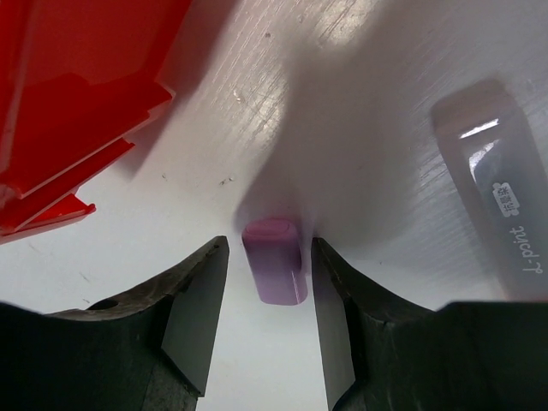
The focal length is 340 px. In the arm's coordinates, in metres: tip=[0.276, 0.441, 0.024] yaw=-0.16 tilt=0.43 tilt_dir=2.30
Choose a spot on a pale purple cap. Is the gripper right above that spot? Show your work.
Pale purple cap: pixel (271, 240)
Where the gripper would land: (268, 246)
Error right in the image ≈ 0.004 m
Error up in the image ≈ 0.010 m
Image right, in the arm's axes = (cos(yaw), sin(yaw)) = (cos(-0.16), sin(-0.16)) = (0.987, -0.159)
Image up, in the arm's axes = (-sin(yaw), cos(yaw)) = (0.159, 0.987)
Move = error right × image right + error up × image up = 0.004 × (0.987, -0.159) + 0.010 × (0.159, 0.987) = (0.006, 0.009) m
Target = tip + move = (0.276, 0.441) + (0.006, 0.009) = (0.282, 0.450) m
Distance to move = √(0.006² + 0.009²) = 0.011 m
Lined up (within 0.02 m)? 0.011 < 0.02, so yes
